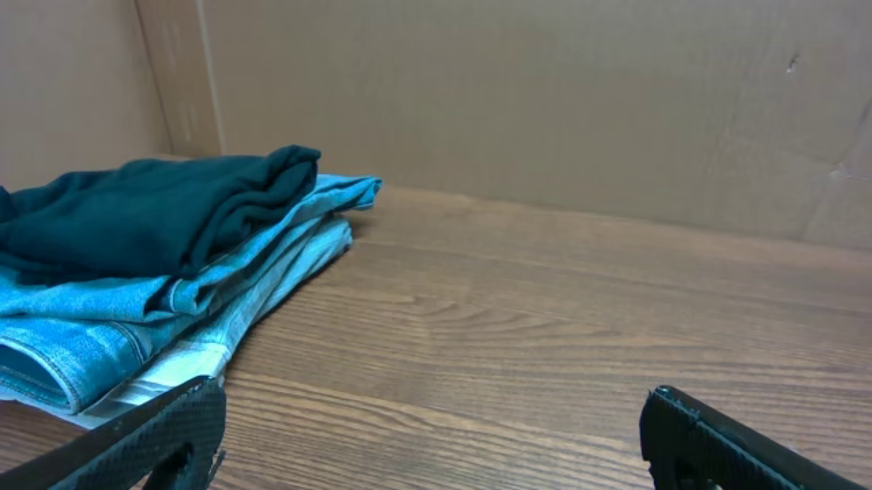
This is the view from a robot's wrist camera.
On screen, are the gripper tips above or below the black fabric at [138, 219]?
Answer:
The gripper tips appear below the black fabric at [138, 219] in the photo.
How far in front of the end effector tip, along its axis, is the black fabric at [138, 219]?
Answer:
About 0.168 m along the axis.
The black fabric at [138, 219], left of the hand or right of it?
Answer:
Looks like left.
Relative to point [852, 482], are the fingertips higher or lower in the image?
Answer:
The fingertips are higher in the image.
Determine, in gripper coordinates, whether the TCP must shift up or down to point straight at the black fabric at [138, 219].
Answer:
Shift down.
